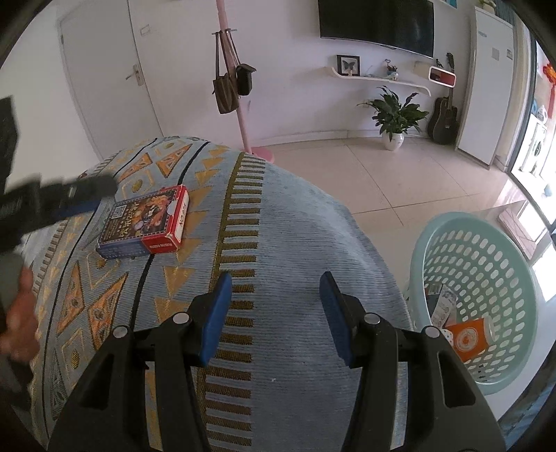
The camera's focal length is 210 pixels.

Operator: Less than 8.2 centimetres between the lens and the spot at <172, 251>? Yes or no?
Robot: no
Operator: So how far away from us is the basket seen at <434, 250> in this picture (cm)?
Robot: roughly 27.2 centimetres
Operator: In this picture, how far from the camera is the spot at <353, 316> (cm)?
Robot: roughly 7.8 centimetres
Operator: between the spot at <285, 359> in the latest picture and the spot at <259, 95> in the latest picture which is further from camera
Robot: the spot at <259, 95> in the latest picture
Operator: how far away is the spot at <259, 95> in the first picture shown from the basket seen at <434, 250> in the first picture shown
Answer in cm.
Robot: roughly 156.8 centimetres
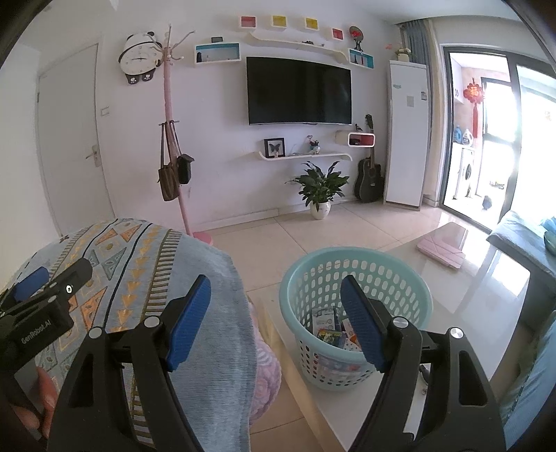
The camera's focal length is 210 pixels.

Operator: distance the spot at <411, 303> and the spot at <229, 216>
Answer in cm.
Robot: roughly 177.8 centimetres
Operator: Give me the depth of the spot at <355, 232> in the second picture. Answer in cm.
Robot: roughly 177.4 centimetres
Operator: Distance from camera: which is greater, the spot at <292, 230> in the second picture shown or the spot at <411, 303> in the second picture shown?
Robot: the spot at <292, 230> in the second picture shown
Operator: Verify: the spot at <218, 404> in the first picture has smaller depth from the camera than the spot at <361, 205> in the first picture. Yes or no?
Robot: yes
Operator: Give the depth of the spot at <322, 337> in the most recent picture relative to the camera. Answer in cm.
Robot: roughly 39.2 centimetres
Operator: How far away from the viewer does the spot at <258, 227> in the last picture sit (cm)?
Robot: roughly 191.6 centimetres
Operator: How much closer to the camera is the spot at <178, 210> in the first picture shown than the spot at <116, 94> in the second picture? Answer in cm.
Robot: 96.4 centimetres
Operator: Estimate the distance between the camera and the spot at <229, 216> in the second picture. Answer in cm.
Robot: roughly 194.2 centimetres
